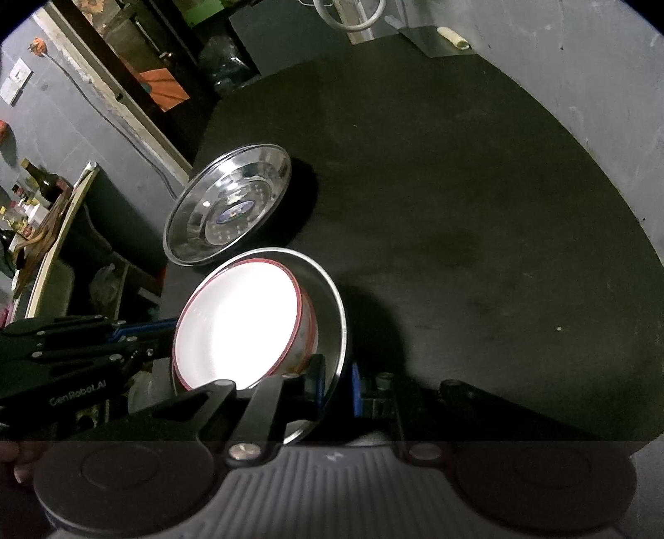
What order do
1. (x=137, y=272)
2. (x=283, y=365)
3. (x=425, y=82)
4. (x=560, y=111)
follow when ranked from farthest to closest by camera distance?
1. (x=137, y=272)
2. (x=425, y=82)
3. (x=560, y=111)
4. (x=283, y=365)

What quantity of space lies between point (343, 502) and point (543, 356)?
180mm

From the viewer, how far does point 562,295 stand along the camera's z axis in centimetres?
17.2

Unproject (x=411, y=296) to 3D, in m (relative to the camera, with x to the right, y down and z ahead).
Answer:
(0.054, 0.008, 0.214)

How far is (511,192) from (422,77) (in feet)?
0.786

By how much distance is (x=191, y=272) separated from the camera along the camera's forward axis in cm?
31.0

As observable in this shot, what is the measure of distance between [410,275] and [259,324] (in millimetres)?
121

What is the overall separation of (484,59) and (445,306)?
400 mm

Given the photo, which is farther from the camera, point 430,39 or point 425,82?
point 430,39

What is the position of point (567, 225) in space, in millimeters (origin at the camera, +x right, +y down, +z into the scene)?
(183, -47, 191)

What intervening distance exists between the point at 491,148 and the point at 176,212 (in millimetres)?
351

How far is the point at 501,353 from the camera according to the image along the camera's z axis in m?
0.174

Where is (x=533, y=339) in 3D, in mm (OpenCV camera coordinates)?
(129, 36, 169)

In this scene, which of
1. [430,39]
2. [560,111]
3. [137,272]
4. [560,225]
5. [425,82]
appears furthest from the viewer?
[137,272]

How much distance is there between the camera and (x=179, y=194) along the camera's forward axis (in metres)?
1.023

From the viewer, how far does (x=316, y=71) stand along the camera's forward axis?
44.9cm

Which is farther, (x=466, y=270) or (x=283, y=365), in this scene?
(x=466, y=270)

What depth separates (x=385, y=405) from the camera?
0.092 meters

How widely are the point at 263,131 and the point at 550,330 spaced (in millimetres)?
420

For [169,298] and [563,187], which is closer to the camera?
[563,187]

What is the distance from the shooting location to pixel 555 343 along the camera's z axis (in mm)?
162

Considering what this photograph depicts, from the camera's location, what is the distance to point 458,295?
0.202 meters

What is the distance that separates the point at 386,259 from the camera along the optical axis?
0.234 m
